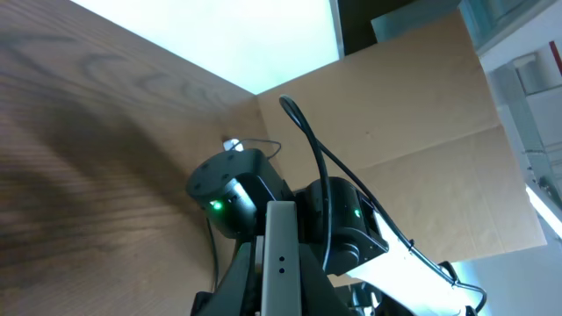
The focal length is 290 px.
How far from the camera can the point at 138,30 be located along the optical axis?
52.4 cm

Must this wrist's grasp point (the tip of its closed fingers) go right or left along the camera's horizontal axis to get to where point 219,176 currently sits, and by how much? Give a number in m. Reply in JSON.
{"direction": "left", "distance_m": 0.053}

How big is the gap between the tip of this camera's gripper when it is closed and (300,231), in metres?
0.18

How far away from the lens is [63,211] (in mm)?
302

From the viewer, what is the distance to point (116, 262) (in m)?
0.34

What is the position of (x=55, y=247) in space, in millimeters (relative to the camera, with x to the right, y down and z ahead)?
(-228, 90, 282)

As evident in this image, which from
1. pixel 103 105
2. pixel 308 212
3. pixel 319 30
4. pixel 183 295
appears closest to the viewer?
pixel 308 212

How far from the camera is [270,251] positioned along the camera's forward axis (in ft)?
0.27

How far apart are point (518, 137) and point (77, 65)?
11.937 feet

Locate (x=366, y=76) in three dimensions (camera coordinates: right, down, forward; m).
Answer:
(0.295, -0.287, 1.007)

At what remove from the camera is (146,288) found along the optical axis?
367 millimetres

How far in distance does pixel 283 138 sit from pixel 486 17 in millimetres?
2839

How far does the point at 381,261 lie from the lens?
0.27 metres

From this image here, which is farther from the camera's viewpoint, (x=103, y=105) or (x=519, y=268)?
(x=519, y=268)

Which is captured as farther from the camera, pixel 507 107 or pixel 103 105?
pixel 507 107

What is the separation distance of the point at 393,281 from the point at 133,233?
0.32 meters

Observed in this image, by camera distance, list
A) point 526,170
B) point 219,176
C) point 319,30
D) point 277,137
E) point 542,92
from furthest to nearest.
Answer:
point 526,170, point 542,92, point 277,137, point 319,30, point 219,176

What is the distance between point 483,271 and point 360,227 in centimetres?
292.0

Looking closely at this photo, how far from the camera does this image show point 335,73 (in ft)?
3.42

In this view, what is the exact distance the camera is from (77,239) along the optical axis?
12.04 inches

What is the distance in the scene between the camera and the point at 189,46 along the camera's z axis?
0.64 m

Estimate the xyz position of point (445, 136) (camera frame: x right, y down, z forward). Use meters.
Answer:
(0.542, -0.072, 0.947)

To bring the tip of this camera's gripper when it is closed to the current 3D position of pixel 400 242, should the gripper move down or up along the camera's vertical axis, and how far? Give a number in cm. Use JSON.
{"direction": "down", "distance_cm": 5.6}

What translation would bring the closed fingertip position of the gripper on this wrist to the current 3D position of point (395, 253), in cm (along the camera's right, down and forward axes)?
(11.2, 6.0, 18.5)

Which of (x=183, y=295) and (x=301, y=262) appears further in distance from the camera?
(x=183, y=295)

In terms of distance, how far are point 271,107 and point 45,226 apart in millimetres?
914

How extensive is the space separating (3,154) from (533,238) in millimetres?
1239
